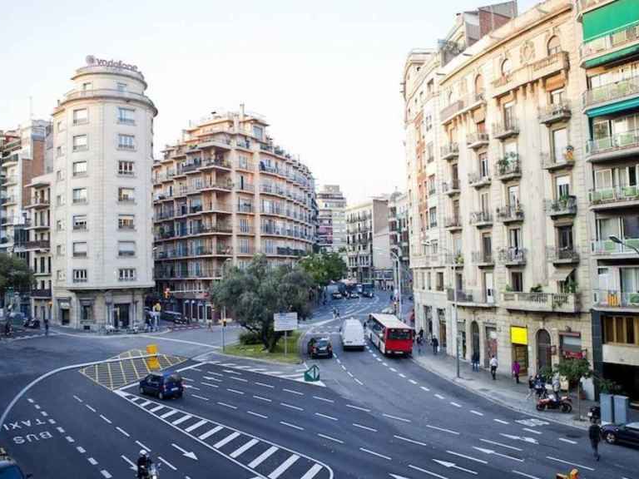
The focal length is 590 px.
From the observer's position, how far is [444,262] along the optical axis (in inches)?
2146

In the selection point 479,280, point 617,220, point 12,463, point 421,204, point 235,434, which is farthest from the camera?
point 421,204

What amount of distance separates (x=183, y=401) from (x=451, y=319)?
26.8m

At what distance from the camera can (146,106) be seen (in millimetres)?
77938

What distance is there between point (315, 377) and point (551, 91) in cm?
2516

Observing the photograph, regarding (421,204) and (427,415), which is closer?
(427,415)

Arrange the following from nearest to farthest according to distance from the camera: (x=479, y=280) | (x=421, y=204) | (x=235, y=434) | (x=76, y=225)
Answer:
(x=235, y=434) → (x=479, y=280) → (x=421, y=204) → (x=76, y=225)

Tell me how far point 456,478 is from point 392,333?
30318 millimetres

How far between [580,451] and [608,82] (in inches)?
875

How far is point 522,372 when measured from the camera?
42656mm

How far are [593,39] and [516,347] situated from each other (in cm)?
2163

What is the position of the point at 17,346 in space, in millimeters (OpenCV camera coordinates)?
(-30966, 10948, 60312)

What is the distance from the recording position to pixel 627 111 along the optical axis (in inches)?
1367

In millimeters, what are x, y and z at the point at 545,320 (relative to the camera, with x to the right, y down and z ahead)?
(15459, 5552, 40312)

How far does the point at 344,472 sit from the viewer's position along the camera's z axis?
22437mm

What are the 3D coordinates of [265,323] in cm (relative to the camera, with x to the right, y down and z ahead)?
(-480, 756, 5272)

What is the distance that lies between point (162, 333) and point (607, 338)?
51533 mm

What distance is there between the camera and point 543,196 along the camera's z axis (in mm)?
40500

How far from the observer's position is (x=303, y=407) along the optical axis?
112 feet

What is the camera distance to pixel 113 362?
49.5m

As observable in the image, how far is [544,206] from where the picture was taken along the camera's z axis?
4025 centimetres

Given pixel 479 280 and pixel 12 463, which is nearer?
pixel 12 463

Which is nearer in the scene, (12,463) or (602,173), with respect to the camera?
(12,463)
